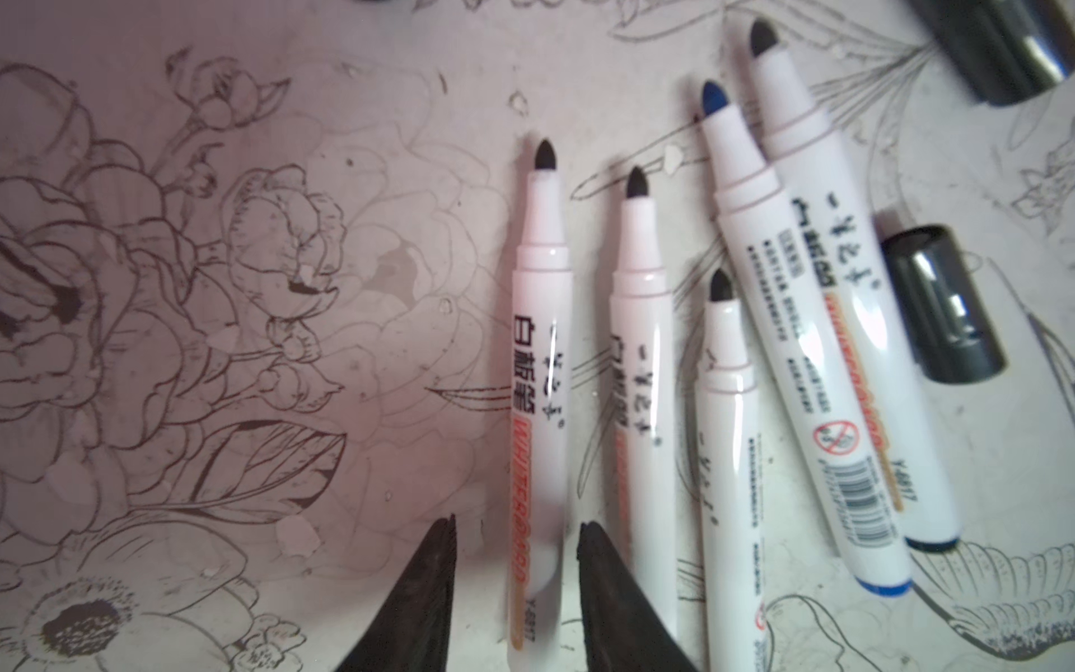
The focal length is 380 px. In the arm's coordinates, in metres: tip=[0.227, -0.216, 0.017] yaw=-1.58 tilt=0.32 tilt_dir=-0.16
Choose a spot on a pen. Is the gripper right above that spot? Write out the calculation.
Pen: pixel (537, 373)
Where the gripper would land: (519, 542)
Offset right in the picture: about 0.004 m
Offset up in the picture: about 0.043 m
Picture right, in the arm's axes = (cos(yaw), sin(yaw)) = (cos(-1.58), sin(-1.58)) = (-0.009, -1.000)
Picture up, in the arm's axes = (-sin(yaw), cos(yaw)) = (1.000, -0.009)
Move = offset right * picture right + offset up * picture up = 0.004 * (-0.009, -1.000) + 0.043 * (1.000, -0.009) = (0.043, -0.004) m
Goal = tip + move = (0.227, -0.216) + (0.043, -0.004) = (0.270, -0.220) m
Distance to move = sqrt(0.043^2 + (-0.004)^2) = 0.043 m
Lined up (within 0.02 m)? 0.043 >= 0.02, so no
